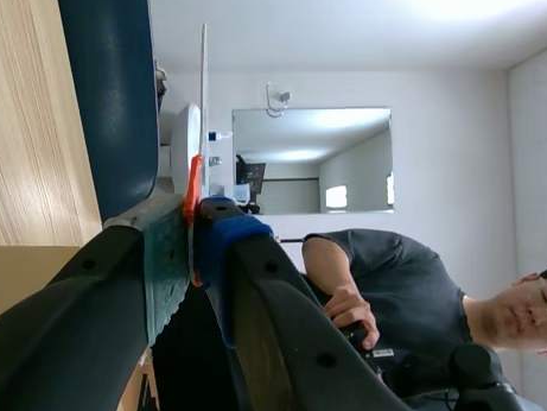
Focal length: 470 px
Operator: i need the depth for the surface at column 424, row 307
Robot: It's roughly 3.6 feet from the lens.
Operator: i need the depth for the person at column 408, row 292
Robot: It's roughly 3.6 feet from the lens.
Operator: i need the depth for the surface at column 383, row 120
Robot: It's roughly 9.2 feet from the lens.
